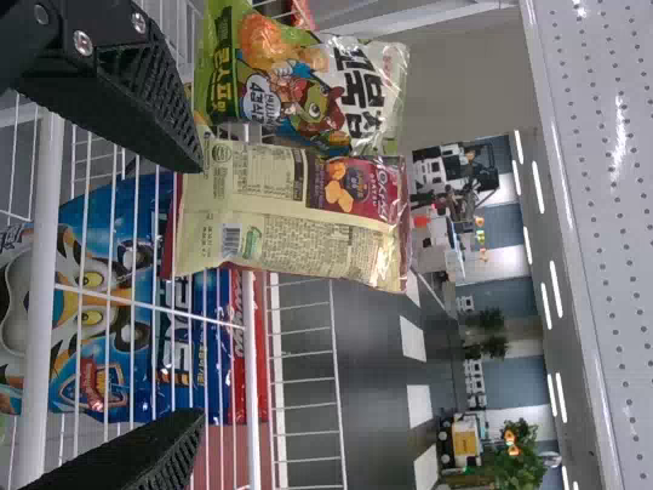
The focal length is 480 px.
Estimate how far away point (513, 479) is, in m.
6.977
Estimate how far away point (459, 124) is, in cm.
230.3
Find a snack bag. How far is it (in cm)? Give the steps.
Location: (327, 91)
Edges: (198, 55), (403, 107)
Span in the image = √((403 − 198)² + (107 − 55)²) = 211 px
True span ≈ 22.2 cm
Depth = focal length × true span / span in the image = 480 × 22.2 / 211 = 50.5 cm
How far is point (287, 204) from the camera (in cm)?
44.4
